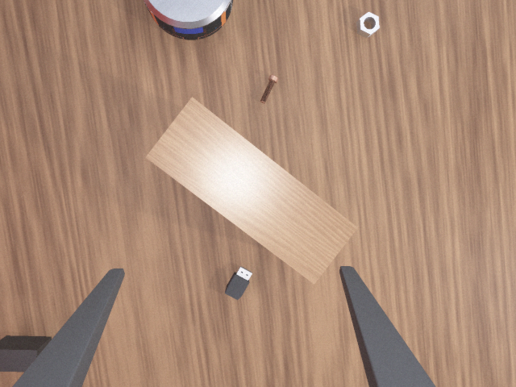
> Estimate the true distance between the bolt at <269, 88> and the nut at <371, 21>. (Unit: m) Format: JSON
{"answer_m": 0.128}
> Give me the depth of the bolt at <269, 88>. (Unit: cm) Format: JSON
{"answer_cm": 33.6}
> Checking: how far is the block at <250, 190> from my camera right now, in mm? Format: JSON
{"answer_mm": 261}
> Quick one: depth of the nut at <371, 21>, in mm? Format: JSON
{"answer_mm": 342}
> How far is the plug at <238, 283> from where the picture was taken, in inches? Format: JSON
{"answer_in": 13.5}
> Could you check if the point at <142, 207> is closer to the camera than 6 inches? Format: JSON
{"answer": false}
